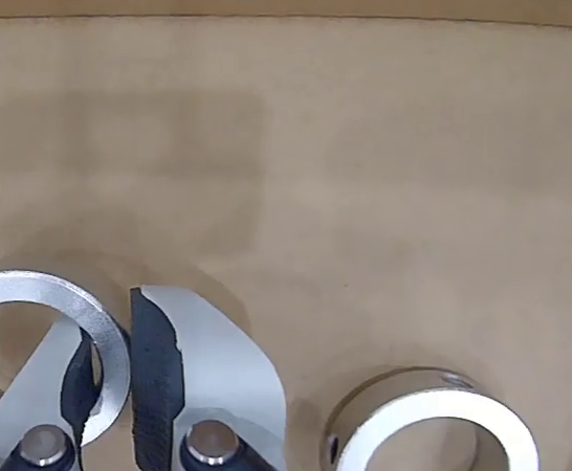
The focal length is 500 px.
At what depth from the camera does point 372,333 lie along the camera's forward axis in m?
0.138

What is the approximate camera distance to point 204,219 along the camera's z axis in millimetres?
130

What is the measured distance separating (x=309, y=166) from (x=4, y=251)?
0.083 meters

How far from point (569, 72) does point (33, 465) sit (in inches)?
5.72

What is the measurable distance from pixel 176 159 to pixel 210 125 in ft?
0.038

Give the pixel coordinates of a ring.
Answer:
(8,285)

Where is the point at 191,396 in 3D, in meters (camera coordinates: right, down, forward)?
(-0.018, 0.030, 0.090)

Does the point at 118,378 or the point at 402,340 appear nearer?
the point at 118,378

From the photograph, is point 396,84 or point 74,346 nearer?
point 74,346

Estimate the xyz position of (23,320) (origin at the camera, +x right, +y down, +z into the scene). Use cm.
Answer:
(-7.3, 2.2, 12.6)

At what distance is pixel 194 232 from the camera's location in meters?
0.130

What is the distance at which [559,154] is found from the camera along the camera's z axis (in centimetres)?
14.0

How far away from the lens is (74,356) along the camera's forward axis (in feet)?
0.340

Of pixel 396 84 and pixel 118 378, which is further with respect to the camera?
pixel 396 84

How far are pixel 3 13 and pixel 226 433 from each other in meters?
0.110

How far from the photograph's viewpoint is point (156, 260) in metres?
0.130

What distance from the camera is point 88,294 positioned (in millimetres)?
109

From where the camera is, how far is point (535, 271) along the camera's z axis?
0.466 ft
